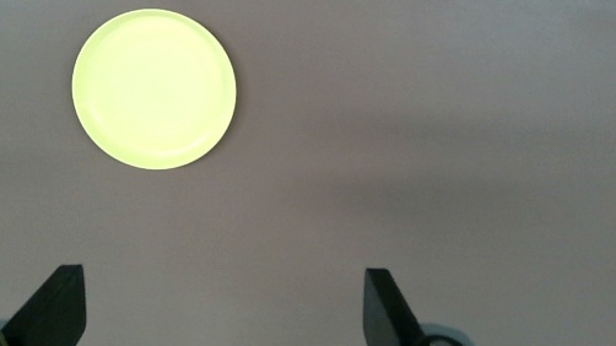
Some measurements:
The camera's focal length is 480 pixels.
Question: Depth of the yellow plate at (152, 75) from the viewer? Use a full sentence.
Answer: In this image, the depth of the yellow plate at (152, 75) is roughly 55 centimetres.

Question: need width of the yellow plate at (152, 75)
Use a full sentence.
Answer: In reality, the yellow plate at (152, 75) is 19 centimetres wide.

